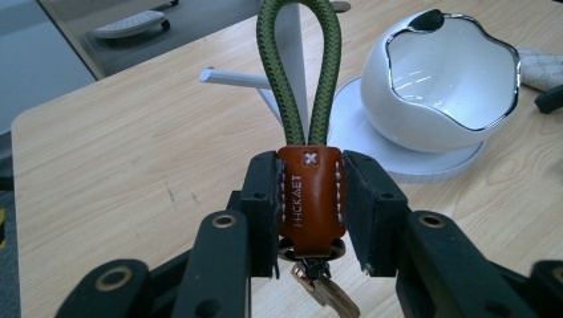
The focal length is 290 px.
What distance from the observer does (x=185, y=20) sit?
1.962 m

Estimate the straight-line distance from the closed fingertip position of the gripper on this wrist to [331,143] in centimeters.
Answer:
20.5

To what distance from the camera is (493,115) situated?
246 millimetres

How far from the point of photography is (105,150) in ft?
1.147

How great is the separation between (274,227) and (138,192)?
0.268 m

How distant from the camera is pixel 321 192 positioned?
0.095 metres

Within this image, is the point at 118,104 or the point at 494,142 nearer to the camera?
the point at 494,142

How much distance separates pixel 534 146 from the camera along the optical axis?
0.294 metres

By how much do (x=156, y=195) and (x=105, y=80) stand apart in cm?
26.2

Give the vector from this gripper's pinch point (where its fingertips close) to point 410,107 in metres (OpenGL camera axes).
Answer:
(0.092, 0.048, -0.112)

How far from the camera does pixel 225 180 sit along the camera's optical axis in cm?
30.4

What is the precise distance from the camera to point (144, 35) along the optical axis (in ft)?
6.208

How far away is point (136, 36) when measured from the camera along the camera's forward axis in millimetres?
1884

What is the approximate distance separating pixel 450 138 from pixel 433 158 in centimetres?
5.2

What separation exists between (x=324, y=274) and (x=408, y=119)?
0.561 ft

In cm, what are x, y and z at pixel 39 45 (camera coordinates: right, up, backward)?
(-99.2, 46.6, -117.0)

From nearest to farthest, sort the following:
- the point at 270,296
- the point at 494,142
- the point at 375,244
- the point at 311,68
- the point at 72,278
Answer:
the point at 375,244 < the point at 270,296 < the point at 72,278 < the point at 494,142 < the point at 311,68

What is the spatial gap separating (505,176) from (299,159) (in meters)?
0.277

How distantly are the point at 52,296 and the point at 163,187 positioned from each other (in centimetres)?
12.8

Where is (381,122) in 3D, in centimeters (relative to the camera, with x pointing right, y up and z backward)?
(8.9, 3.3, -25.6)

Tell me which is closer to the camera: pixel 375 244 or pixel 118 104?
pixel 375 244

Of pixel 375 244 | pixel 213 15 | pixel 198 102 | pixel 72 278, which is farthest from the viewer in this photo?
pixel 213 15

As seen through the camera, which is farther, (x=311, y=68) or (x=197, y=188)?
(x=311, y=68)

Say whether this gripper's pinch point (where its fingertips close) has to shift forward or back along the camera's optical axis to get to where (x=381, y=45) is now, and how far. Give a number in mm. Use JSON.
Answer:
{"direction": "forward", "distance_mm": 132}

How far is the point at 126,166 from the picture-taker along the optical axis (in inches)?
12.97

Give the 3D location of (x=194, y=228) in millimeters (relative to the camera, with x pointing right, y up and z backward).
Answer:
(-83, -66, -273)

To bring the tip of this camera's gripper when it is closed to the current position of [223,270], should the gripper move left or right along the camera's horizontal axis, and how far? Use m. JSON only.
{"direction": "left", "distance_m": 0.021}
